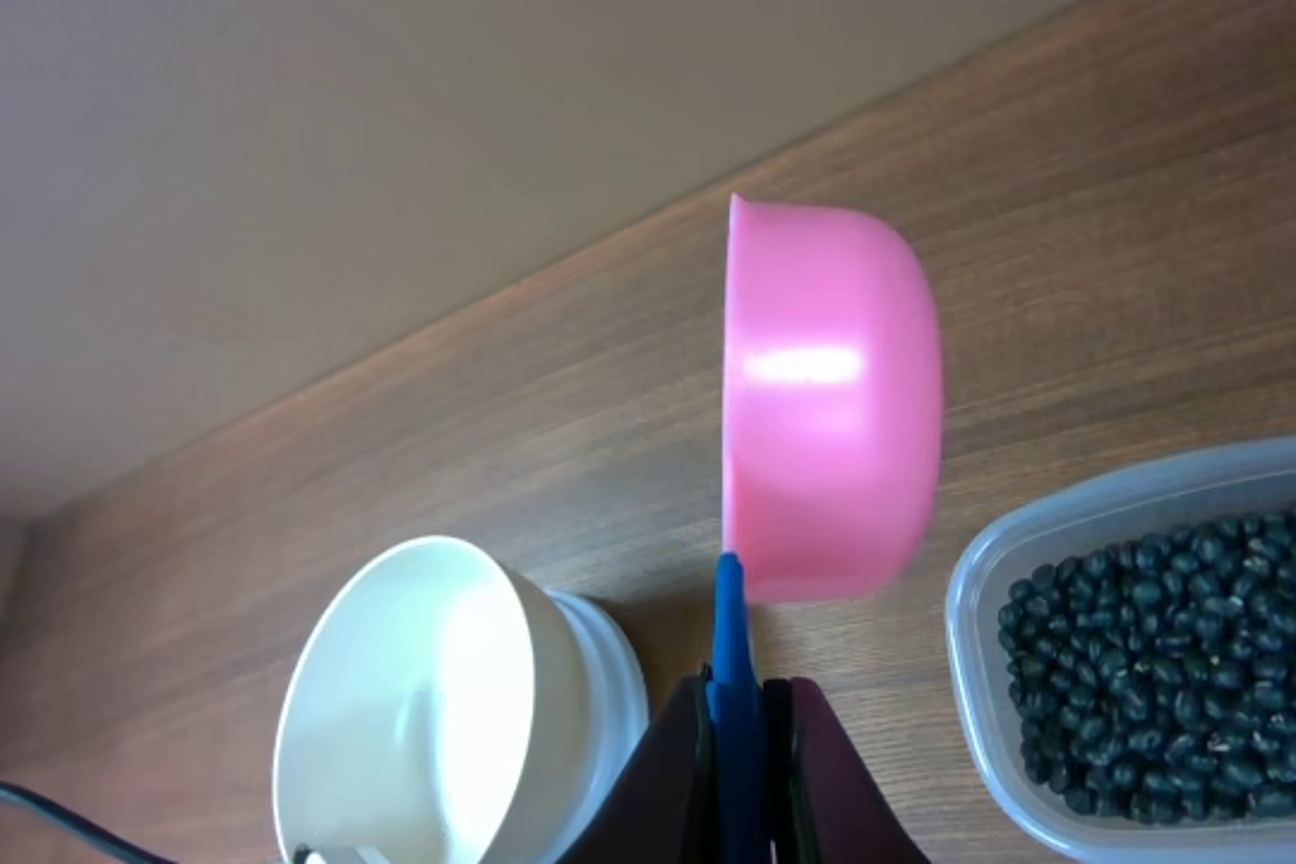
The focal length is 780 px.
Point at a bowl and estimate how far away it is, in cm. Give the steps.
Pixel: (466, 692)
Edges: (286, 700), (644, 700)
Apparent size = 644 - 286 = 358 px
Real size ≈ 18.1 cm
Distance from the camera = focal length × real size / apparent size = 780 × 18.1 / 358 = 39.4 cm
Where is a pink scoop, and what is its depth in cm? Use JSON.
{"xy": [831, 399], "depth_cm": 10.8}
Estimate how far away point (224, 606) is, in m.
0.631
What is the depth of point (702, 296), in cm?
48.8
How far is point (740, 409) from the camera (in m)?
0.106
